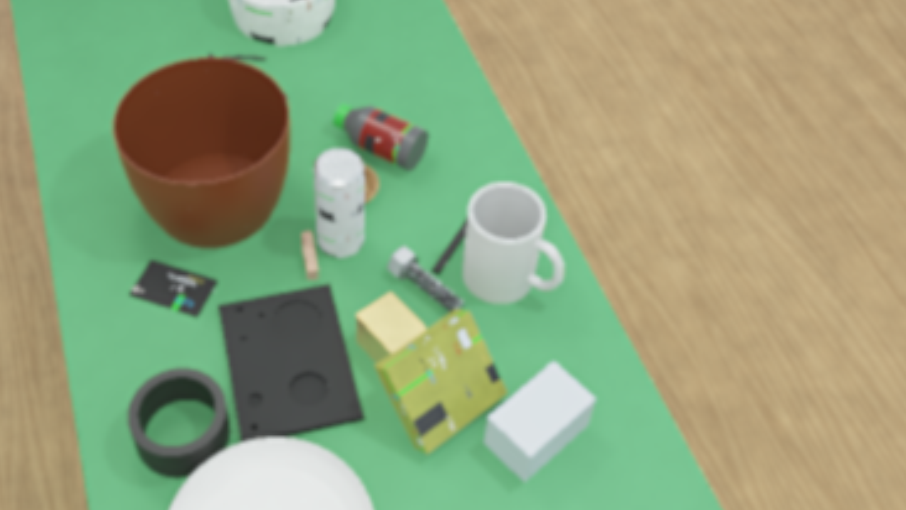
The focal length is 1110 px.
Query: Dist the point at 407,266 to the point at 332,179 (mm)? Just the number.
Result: 140
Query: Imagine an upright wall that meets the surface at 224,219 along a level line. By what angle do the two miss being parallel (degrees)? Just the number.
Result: 9
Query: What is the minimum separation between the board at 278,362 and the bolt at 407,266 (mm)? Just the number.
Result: 65
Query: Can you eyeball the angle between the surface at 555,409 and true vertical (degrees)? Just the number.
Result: 89
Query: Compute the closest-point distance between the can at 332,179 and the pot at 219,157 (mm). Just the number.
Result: 40
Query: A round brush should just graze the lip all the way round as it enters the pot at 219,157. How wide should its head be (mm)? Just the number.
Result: 190
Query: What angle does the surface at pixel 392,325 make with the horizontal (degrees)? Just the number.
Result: 1
